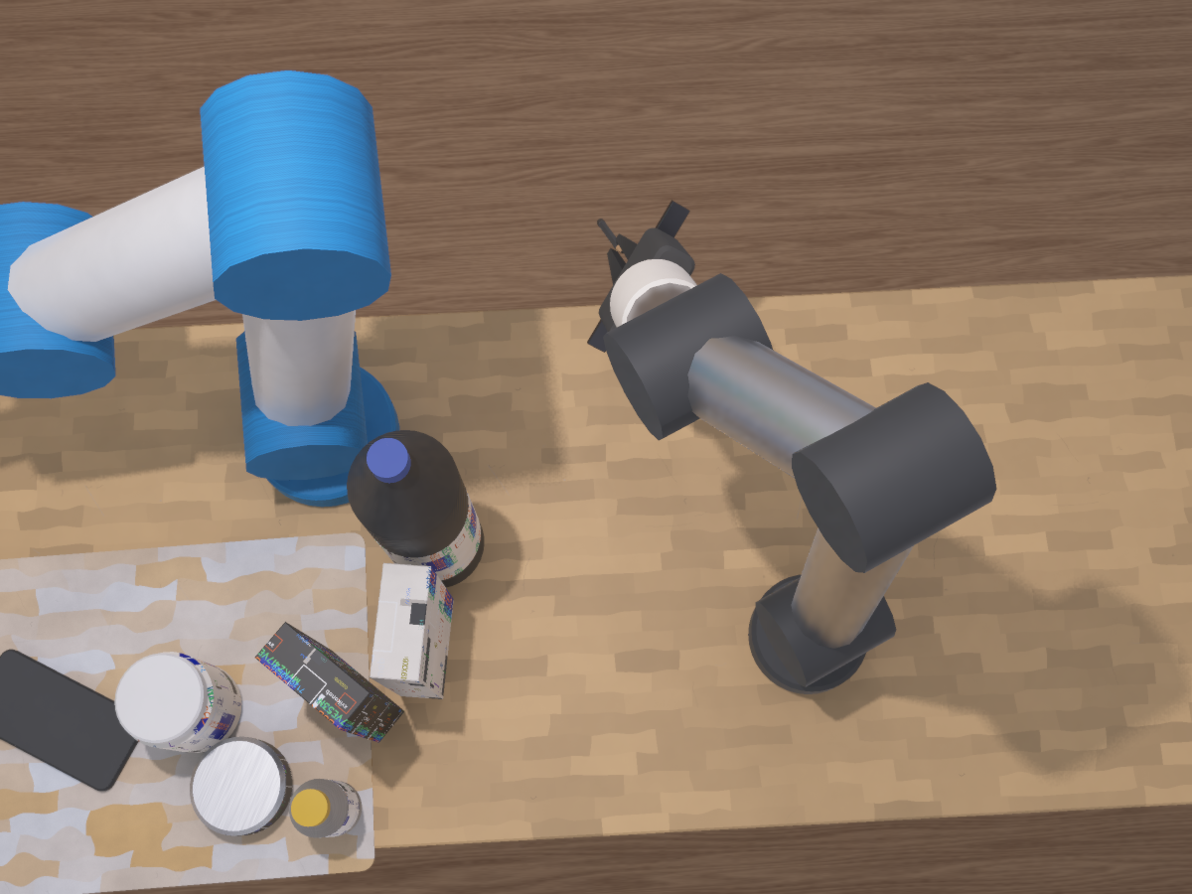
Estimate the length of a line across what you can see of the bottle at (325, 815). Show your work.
Physical span ≈ 4.7 cm
Edge pixels: (325, 779), (325, 836)
Span in pixels = 836 − 779 = 57 px
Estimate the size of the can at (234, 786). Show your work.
Physical span ≈ 8.9 cm
Edge pixels: (190, 786), (291, 786)
Span in pixels = 291 − 190 = 101 px
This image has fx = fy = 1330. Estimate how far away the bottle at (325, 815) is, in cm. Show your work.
Depth = focal length × physical span / span in pixels = 1330 × 4.7 / 57 = 109.7 cm
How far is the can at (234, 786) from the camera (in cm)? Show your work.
Depth = focal length × physical span / span in pixels = 1330 × 8.9 / 101 = 117.2 cm
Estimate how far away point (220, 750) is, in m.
1.18
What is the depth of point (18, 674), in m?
1.22
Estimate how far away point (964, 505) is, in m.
0.76
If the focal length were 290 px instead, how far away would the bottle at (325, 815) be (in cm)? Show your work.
Depth = focal length × physical span / span in pixels = 290 × 4.7 / 57 = 23.9 cm
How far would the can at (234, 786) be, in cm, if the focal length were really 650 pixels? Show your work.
Depth = focal length × physical span / span in pixels = 650 × 8.9 / 101 = 57.3 cm
